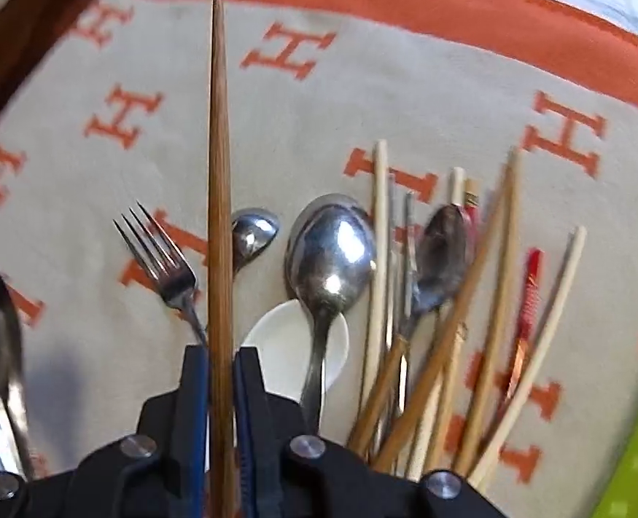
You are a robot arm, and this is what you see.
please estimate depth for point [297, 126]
Point [297, 126] sits about 8.9 inches away.
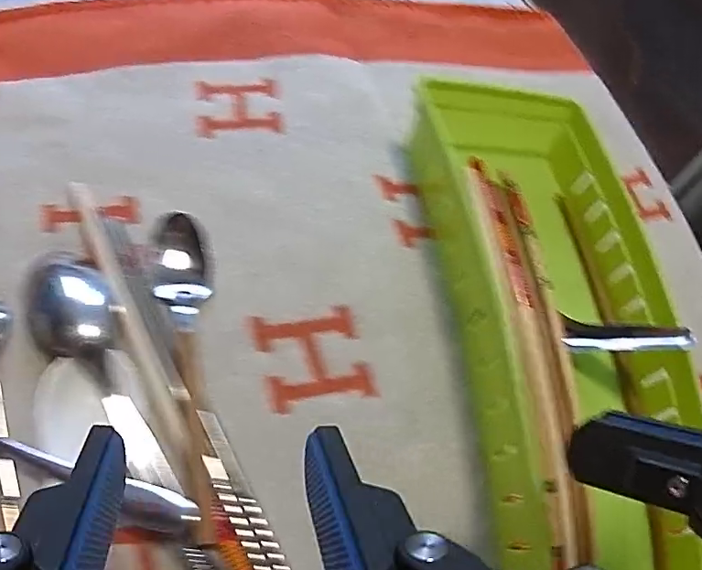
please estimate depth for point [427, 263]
Point [427, 263] sits about 10.8 inches away.
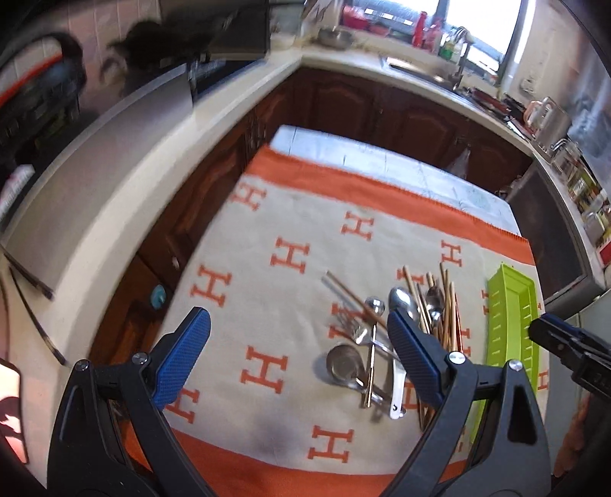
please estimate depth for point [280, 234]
Point [280, 234] sits about 12.2 inches away.
